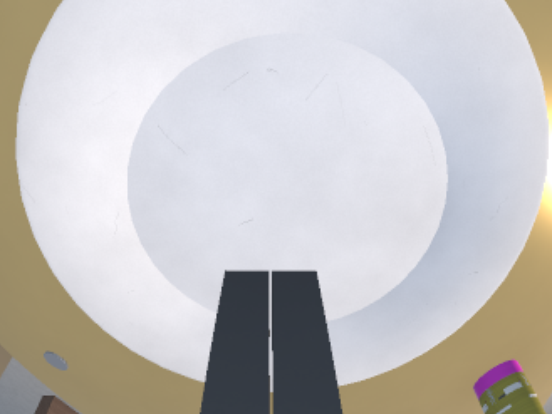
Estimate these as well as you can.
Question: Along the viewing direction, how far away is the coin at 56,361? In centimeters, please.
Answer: 20.1

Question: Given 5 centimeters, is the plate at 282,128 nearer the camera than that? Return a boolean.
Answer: false

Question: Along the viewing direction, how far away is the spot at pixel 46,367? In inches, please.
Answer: 8.3

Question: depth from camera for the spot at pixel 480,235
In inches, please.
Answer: 5.4

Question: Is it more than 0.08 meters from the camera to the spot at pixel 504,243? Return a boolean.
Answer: true

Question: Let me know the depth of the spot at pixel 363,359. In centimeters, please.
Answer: 17.4

